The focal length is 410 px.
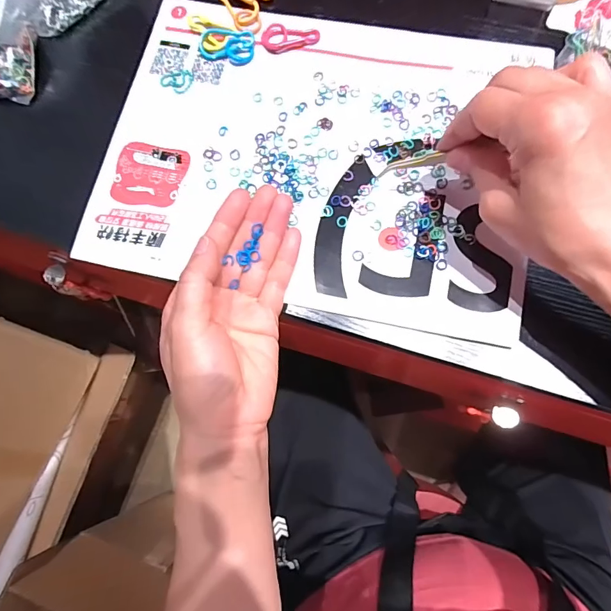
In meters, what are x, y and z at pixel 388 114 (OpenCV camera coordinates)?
(0.066, -0.149, 0.322)

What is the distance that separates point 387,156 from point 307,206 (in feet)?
0.240

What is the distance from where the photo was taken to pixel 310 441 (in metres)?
0.510

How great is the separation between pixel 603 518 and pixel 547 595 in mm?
189

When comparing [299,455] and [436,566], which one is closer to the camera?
[436,566]

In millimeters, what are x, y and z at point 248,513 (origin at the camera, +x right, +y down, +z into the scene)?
(-35, 133, 254)

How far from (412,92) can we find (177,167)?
0.192m

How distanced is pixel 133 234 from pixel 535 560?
49.2 cm

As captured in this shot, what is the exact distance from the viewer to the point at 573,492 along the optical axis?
479mm

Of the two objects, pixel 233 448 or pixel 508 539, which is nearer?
pixel 233 448

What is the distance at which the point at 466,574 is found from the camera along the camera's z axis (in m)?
0.355

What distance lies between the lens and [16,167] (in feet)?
1.189

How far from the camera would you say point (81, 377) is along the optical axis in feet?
2.518

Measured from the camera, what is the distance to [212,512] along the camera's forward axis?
244 mm

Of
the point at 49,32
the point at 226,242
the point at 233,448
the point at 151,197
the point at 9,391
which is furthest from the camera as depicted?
the point at 9,391

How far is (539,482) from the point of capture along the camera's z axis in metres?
0.494

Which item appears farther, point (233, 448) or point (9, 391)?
point (9, 391)

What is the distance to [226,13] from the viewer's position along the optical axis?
1.161 feet

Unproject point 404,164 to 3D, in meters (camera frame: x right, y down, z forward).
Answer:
(0.076, -0.106, 0.310)

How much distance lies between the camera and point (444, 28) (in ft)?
1.110

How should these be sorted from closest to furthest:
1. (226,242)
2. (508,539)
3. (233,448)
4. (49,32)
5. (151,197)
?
(233,448), (226,242), (151,197), (49,32), (508,539)

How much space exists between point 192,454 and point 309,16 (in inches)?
13.85

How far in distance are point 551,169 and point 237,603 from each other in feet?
1.018
